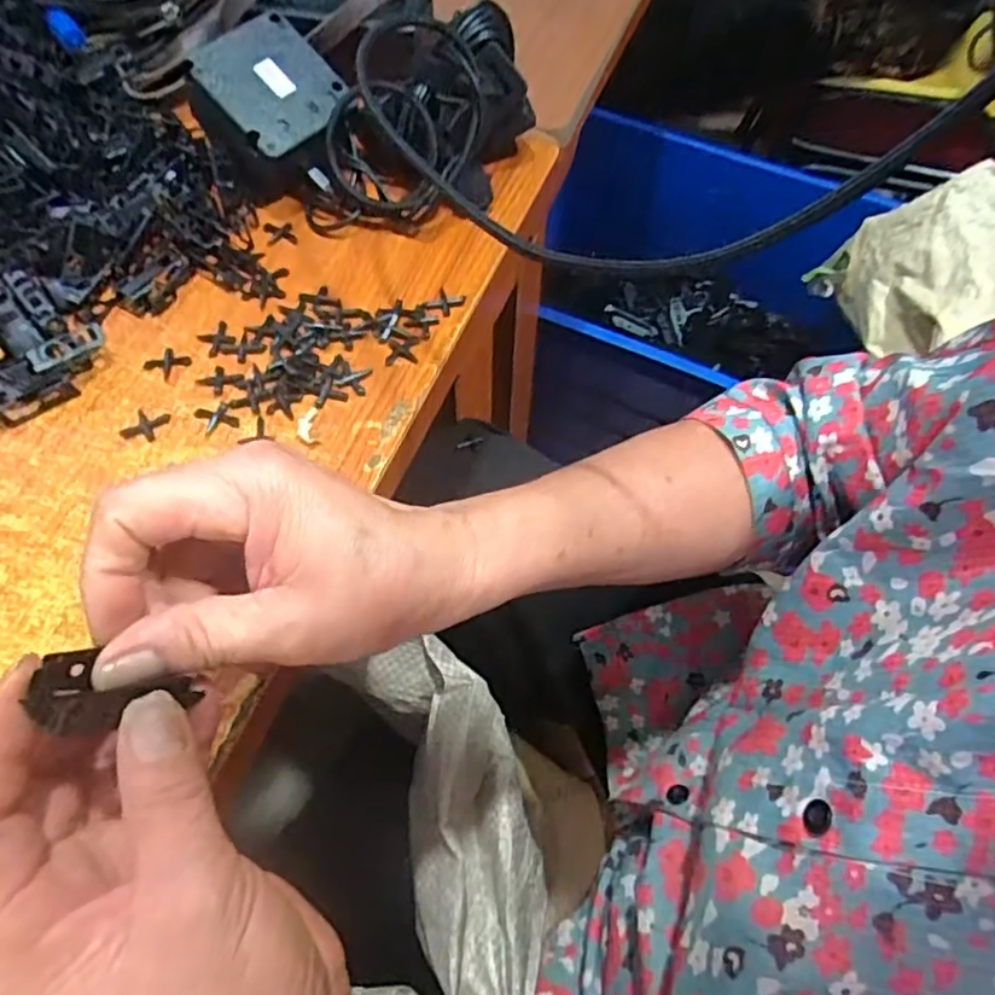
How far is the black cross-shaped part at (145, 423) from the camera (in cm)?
36.0
